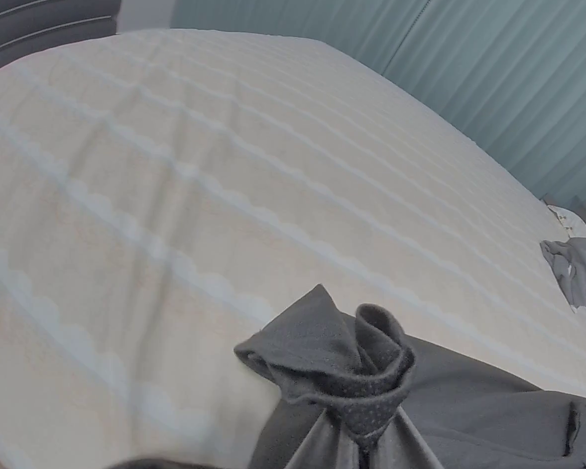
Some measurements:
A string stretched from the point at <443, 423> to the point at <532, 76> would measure 1728 mm.
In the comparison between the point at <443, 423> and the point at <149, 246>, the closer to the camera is the point at <443, 423>.
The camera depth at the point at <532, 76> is 899 mm.
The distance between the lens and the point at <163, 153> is 231 mm.
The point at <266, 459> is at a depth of 103 mm.
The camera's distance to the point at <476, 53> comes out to 1012 mm.
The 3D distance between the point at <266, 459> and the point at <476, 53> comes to 1721 mm.
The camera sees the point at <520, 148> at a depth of 1134 mm.
